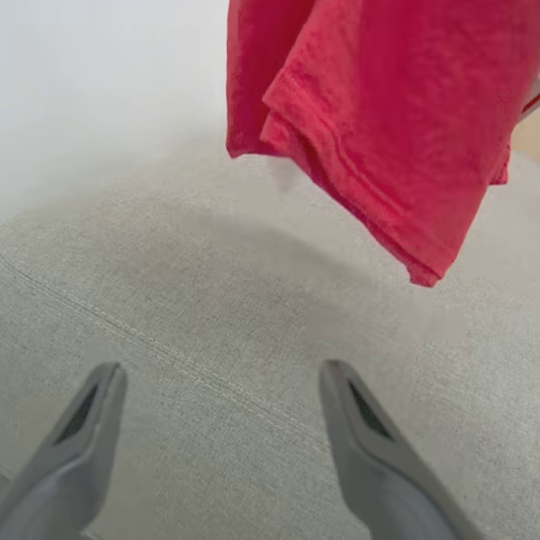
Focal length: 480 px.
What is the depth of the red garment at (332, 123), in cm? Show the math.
True size: about 15.6 cm
Opposite edges: (229, 123), (514, 123)
Apparent size = 514 - 229 = 285 px
Distance from the camera = focal length * true size / apparent size = 480 * 15.6 / 285 = 26.3 cm
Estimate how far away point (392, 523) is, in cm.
7.3
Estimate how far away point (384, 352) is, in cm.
35.0
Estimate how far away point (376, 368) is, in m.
0.341
